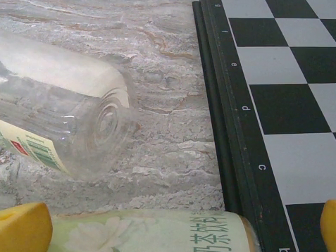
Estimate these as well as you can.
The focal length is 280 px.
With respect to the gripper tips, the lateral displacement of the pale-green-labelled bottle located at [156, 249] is 0.010 m left.
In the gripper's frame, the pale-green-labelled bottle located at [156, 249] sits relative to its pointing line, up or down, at 0.008 m down.
